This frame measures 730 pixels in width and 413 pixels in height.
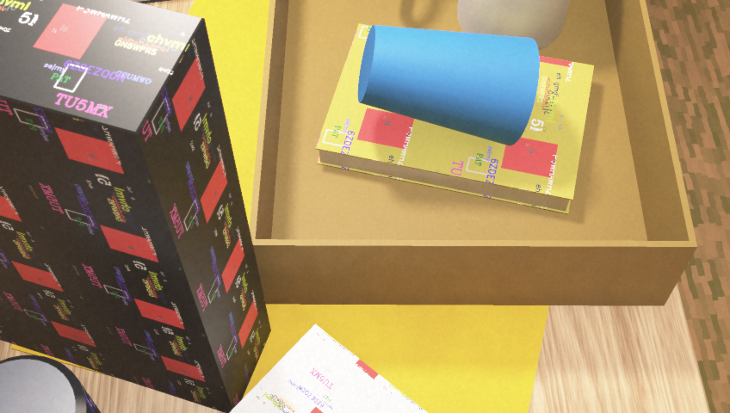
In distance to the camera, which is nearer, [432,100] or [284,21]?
[432,100]

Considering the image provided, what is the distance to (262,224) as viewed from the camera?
0.582 meters

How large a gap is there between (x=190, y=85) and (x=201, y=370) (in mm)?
205

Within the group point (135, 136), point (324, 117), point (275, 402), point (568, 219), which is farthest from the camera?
point (324, 117)

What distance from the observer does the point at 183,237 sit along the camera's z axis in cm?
40.5

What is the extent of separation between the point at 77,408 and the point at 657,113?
15.58 inches

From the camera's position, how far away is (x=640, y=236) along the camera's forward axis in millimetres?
632

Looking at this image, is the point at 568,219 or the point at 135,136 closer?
the point at 135,136

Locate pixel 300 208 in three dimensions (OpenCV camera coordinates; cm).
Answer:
(-4.5, 0.1, 64.6)

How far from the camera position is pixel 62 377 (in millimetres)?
455

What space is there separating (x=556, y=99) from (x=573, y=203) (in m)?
0.079

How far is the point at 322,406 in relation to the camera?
53.4 cm

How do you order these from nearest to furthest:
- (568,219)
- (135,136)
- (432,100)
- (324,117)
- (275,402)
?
(135,136) < (275,402) < (432,100) < (568,219) < (324,117)

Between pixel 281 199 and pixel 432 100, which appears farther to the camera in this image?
pixel 281 199

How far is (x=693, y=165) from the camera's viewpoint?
1.447m

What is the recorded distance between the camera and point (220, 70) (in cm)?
71.8

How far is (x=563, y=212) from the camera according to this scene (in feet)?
2.104

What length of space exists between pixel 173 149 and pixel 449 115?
0.891 ft

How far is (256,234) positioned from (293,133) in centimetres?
14.6

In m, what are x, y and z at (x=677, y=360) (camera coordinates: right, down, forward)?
(0.195, 0.096, 0.588)

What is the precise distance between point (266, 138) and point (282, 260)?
8.7cm

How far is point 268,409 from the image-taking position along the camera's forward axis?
1.751 ft

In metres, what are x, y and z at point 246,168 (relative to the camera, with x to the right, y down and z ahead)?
(-0.084, -0.027, 0.669)
